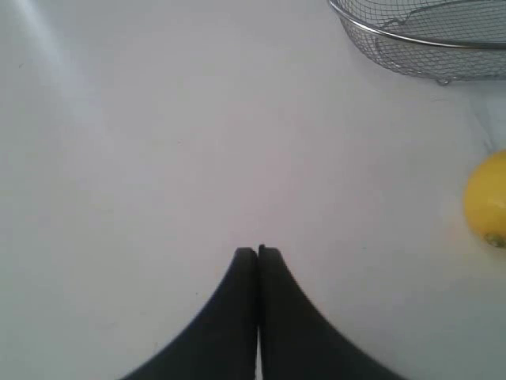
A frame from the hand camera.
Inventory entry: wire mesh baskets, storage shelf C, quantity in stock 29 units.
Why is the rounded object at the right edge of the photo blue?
The rounded object at the right edge is yellow, not blue.
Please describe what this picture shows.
The picture shows a pale, mostly bare surface with part of a metal mesh basket at the top right, a rounded yellow object at the right edge, and a dark gripper at the bottom.
Is the lemon near (487, 198) less than 80 millimetres from where the fingers end?
no
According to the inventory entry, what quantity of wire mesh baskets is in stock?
29 units
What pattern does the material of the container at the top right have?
A fine wire mesh
